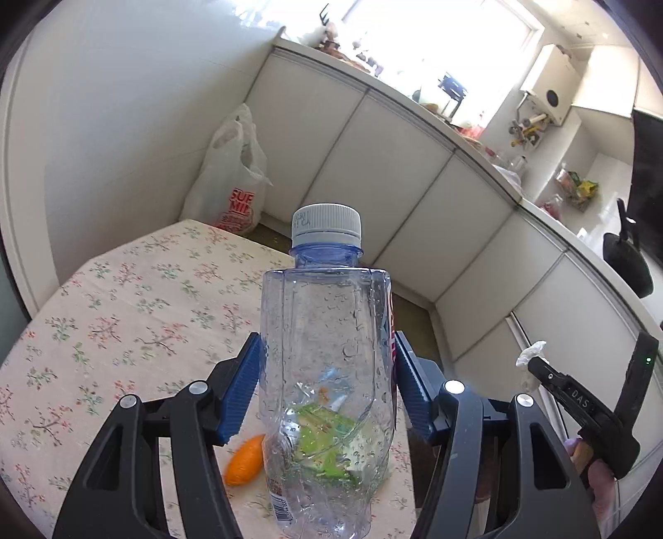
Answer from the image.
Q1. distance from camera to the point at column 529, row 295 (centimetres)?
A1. ~69.5 centimetres

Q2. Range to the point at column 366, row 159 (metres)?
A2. ~0.899 metres

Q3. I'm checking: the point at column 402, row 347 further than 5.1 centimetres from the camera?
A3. yes

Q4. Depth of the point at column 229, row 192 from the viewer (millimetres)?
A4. ~796 millimetres

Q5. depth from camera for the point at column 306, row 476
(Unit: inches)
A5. ~3.1 inches

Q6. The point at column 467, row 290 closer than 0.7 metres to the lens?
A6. no

